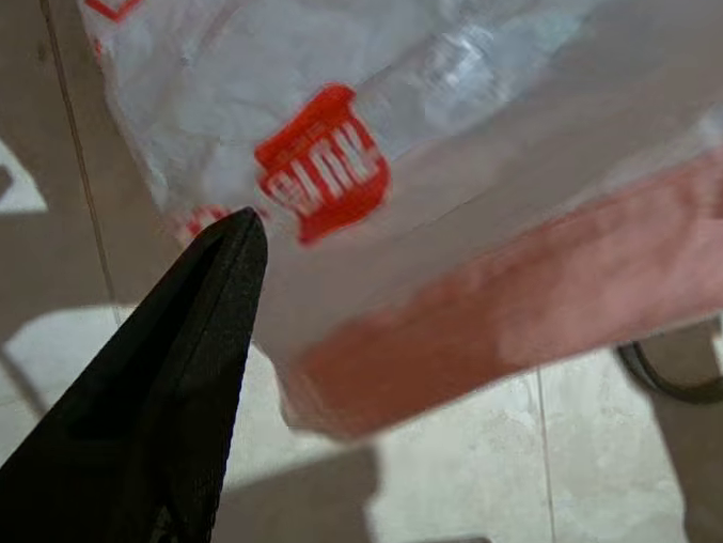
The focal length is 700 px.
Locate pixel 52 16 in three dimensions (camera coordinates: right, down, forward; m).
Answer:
(-0.173, -0.145, 0.421)

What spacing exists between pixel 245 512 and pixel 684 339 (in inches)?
16.84

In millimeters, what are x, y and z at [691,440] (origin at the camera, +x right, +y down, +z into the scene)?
(334, 172, 673)

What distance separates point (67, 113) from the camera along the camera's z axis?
1.427 ft

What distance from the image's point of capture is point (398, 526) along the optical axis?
0.566 m

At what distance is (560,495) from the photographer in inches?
24.43

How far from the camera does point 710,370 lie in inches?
26.23

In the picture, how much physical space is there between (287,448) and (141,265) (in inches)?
6.57

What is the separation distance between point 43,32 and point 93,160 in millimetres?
76

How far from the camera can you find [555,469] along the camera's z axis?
2.012ft

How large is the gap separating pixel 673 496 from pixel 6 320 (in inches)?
23.79

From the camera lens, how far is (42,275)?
448 millimetres

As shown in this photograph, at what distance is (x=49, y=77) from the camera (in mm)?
428

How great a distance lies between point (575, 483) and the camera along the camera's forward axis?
2.049 ft

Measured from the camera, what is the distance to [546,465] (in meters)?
0.609

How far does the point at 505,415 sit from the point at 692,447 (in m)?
0.238

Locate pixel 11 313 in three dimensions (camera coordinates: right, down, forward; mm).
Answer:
(-204, 24, 446)
